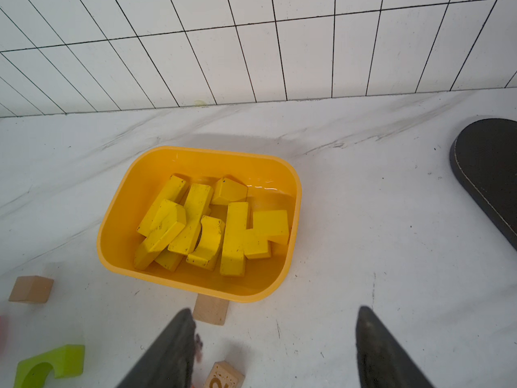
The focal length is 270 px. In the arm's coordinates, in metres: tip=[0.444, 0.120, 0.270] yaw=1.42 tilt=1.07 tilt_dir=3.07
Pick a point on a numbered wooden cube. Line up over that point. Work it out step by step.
Numbered wooden cube: at (225, 379)
Spot straight below the gripper: (306, 354)
Offset right in the picture: about -0.082 m
Offset up in the picture: about -0.021 m
Picture right, in the arm's axes = (cos(yaw), sin(yaw)) = (cos(1.42), sin(1.42)) = (0.150, 0.989)
Picture up, in the arm's axes = (-sin(yaw), cos(yaw)) = (-0.989, 0.150)
Move = offset right * picture right + offset up * picture up = -0.082 * (0.150, 0.989) + (-0.021) * (-0.989, 0.150) = (0.008, -0.084) m
New position = tip + move = (0.444, 0.120) + (0.008, -0.084) = (0.452, 0.036) m
Distance to move = sqrt(0.008^2 + (-0.084)^2) = 0.084 m
Lined up before the move (within 0.02 m)? 0.084 >= 0.02, so no
